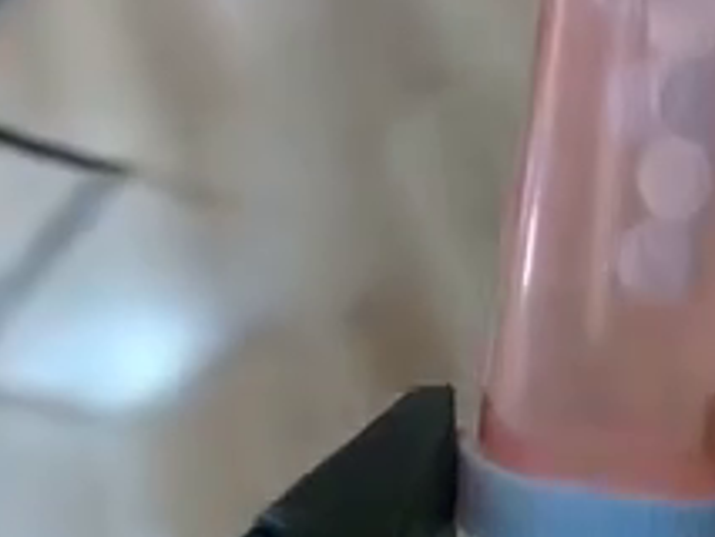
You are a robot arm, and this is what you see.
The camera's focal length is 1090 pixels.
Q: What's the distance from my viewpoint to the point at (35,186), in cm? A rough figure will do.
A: That's 63 cm.
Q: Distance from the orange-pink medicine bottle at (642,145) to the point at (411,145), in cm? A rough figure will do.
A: About 32 cm, straight-line.
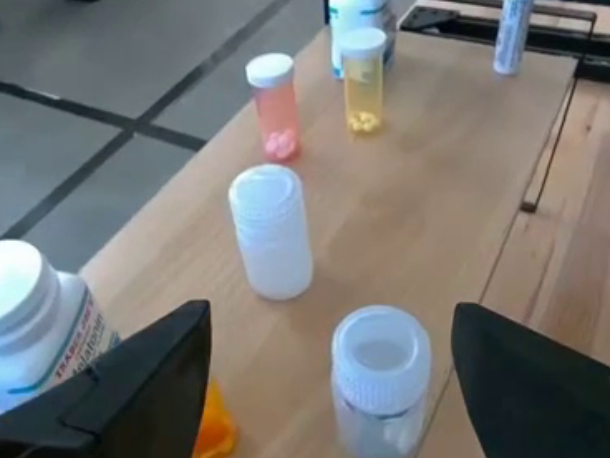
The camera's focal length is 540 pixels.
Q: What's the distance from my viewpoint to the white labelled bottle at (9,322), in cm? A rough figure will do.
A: That's 17 cm.
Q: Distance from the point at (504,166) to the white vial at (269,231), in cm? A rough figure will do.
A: About 16 cm, straight-line.
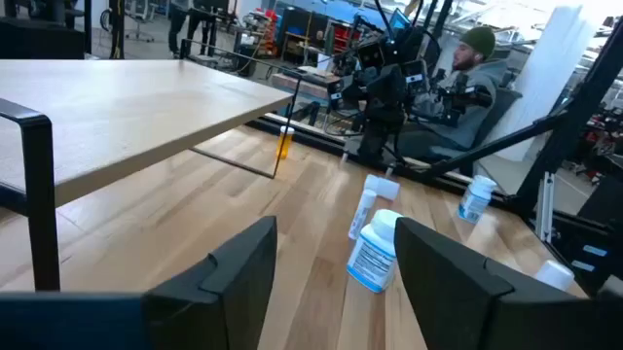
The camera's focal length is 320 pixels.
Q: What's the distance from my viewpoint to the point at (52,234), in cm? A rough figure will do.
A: That's 14 cm.
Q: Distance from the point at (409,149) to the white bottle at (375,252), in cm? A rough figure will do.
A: About 45 cm, straight-line.
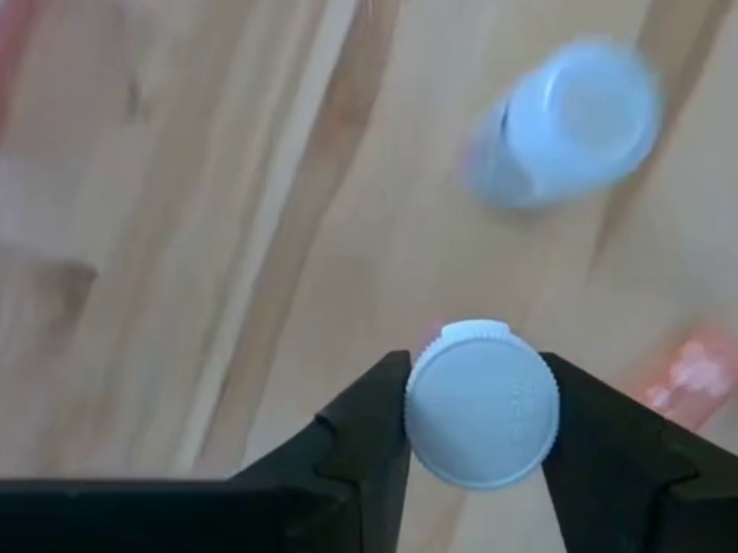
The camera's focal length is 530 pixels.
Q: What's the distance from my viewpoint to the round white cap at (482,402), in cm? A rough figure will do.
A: That's 8 cm.
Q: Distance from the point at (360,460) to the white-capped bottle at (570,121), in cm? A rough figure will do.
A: About 9 cm, straight-line.
